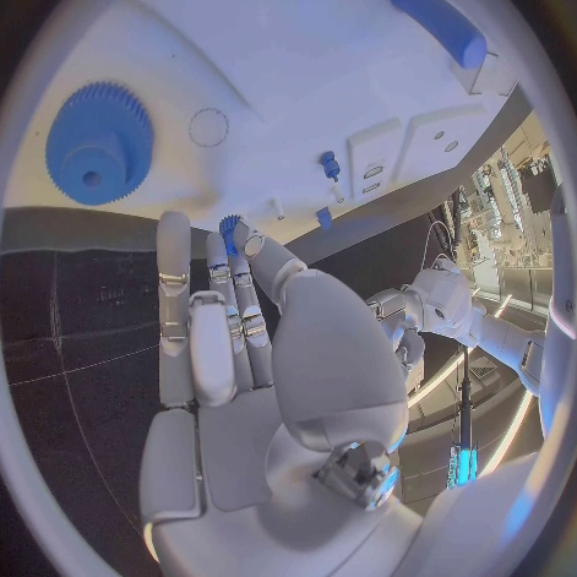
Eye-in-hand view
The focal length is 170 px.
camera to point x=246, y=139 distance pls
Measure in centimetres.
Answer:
roughly 9.2cm
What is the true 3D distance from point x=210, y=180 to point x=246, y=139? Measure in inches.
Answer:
roughly 1.7in
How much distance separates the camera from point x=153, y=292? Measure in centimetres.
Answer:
roughly 50.3cm
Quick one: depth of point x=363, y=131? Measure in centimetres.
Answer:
roughly 11.0cm
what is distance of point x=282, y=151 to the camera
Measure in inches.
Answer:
roughly 4.5in
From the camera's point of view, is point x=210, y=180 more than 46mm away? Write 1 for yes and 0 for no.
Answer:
1
